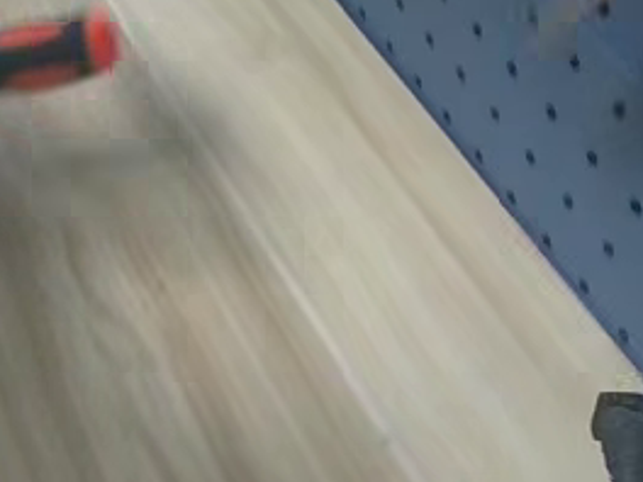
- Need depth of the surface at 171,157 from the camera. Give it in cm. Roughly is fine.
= 40
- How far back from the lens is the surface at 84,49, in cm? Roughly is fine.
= 34
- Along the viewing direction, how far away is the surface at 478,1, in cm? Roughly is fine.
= 37
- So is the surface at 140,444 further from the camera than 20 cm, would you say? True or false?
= True.
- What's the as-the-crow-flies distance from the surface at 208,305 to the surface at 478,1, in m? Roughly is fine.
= 0.15
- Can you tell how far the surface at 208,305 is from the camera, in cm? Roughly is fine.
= 36
